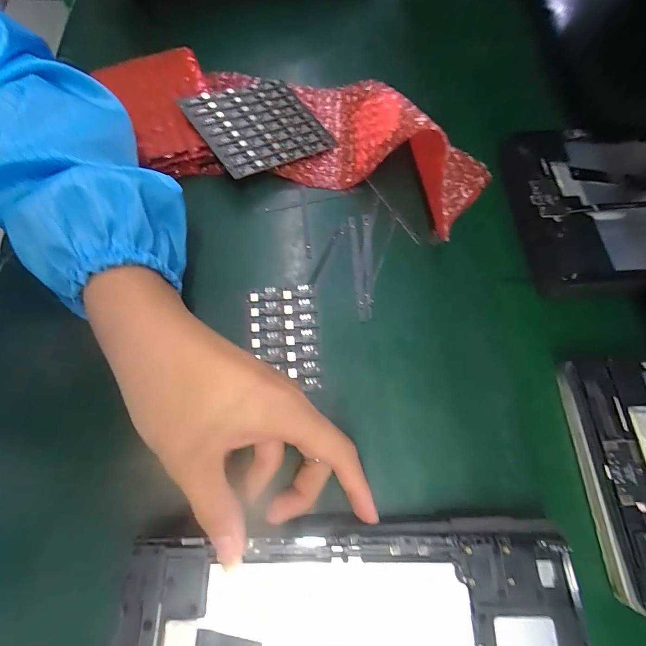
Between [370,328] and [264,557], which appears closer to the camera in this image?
[264,557]

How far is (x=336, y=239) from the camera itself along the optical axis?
0.294 metres

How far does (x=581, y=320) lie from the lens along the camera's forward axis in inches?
11.06

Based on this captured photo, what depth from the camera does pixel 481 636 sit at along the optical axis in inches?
7.34

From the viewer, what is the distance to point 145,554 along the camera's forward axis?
0.191m

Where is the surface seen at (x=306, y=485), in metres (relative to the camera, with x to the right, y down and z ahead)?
(-0.010, 0.100, 0.218)

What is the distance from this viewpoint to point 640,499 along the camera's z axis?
221 mm

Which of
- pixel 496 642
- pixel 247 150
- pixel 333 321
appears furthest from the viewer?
pixel 247 150

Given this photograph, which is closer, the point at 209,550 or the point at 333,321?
the point at 209,550

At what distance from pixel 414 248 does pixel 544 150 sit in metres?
0.147

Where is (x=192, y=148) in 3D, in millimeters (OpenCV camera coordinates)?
(-108, -145, 296)

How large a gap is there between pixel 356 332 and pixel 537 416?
0.143m

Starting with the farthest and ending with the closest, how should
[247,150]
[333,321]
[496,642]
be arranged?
[247,150] → [333,321] → [496,642]

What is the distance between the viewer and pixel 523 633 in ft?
0.617

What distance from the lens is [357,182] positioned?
305mm

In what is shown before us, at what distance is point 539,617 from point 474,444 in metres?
0.094

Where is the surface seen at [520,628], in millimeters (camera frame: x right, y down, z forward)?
(105, 161, 189)

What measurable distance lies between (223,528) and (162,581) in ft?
0.147

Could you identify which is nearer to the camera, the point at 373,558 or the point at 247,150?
the point at 373,558

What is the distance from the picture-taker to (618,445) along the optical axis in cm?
23.1

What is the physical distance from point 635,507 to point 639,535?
15mm

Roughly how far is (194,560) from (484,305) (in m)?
0.264

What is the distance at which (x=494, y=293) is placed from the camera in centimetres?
29.2
